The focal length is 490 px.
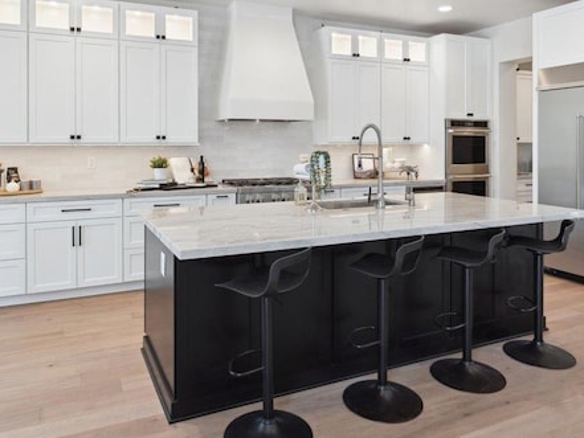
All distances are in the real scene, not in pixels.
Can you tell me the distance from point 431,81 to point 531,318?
3551mm

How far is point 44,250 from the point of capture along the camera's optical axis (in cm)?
417

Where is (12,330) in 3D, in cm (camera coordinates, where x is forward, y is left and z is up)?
(360, 204, -81)

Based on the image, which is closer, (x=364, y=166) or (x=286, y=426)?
(x=286, y=426)

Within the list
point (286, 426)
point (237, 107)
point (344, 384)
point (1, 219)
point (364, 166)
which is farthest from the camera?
point (364, 166)

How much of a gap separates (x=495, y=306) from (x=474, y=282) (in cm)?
27

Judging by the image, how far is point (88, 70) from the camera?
444 cm

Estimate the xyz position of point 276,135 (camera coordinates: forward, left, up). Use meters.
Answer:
(5.69, 0.19, 0.97)

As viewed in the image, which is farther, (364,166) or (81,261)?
(364,166)

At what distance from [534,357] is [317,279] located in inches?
58.5

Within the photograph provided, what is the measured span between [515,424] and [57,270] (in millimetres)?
3620

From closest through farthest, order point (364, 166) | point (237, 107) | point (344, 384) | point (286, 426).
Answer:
point (286, 426)
point (344, 384)
point (237, 107)
point (364, 166)

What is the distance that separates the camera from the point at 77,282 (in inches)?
170

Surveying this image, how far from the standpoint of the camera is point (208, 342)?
2.44 metres

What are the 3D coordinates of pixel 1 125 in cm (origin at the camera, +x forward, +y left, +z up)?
(417, 251, 81)

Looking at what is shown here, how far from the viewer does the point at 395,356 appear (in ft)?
9.86

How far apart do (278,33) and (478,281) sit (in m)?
3.33

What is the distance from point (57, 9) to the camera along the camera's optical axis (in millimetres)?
4333

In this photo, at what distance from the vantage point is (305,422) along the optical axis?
7.76ft

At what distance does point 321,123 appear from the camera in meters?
5.71

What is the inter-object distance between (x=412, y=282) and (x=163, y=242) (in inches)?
60.1

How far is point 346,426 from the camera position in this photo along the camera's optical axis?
7.75ft

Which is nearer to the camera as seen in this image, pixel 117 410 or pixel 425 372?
pixel 117 410
